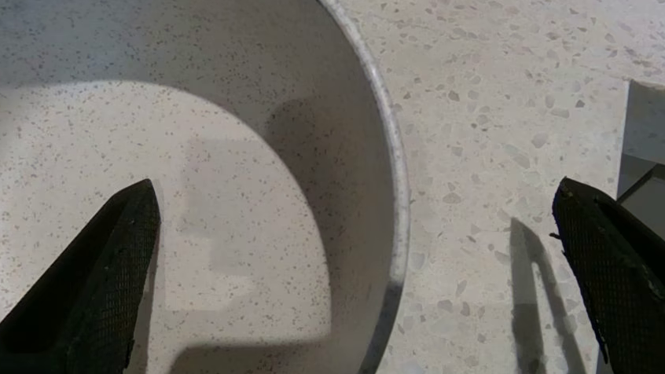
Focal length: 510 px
Pixel <133, 27>: less than 0.07 m from camera?

no

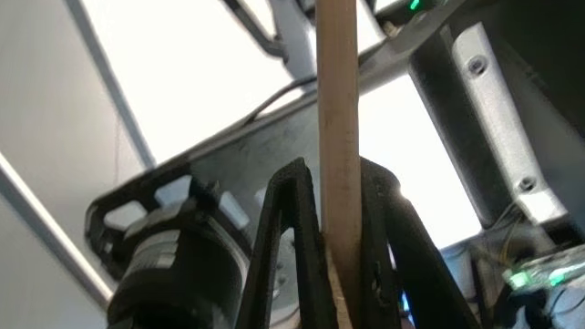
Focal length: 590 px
Pixel <121, 263>: less than 0.2 m from camera?

no

